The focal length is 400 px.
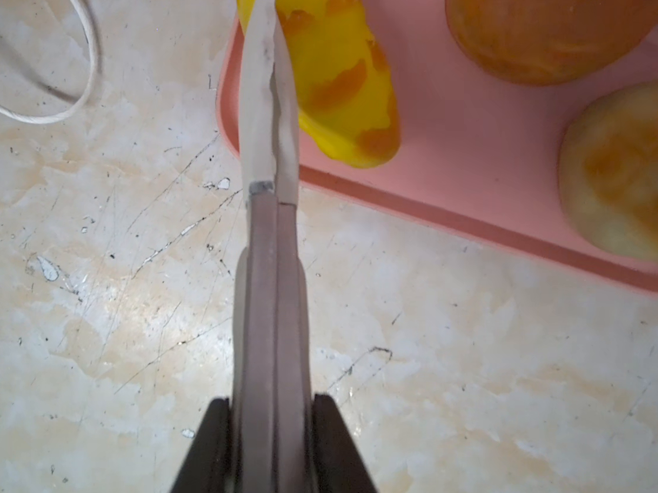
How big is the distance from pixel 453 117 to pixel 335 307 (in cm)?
11.6

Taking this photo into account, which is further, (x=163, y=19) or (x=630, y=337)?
(x=630, y=337)

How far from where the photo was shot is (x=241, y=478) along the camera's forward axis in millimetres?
67

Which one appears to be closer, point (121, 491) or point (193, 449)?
point (193, 449)

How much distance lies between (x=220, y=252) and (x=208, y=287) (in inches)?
0.81

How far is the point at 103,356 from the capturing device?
0.749 ft

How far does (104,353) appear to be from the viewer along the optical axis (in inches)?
8.98

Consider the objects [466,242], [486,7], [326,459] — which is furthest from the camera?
[466,242]

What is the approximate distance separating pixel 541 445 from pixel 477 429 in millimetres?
36

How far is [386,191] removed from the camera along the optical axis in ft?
0.728

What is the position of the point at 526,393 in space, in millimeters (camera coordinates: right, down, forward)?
(105, 74, 250)

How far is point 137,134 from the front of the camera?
208 mm

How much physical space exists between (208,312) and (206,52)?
0.140 meters

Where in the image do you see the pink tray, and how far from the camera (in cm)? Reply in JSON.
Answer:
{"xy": [455, 162], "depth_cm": 22.3}

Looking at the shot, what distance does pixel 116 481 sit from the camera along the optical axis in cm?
24.2

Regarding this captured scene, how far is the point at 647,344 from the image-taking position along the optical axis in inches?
9.86

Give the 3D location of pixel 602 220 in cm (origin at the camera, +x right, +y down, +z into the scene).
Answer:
(12.2, -1.3, 20.5)

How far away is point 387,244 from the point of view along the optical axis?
23.1 cm
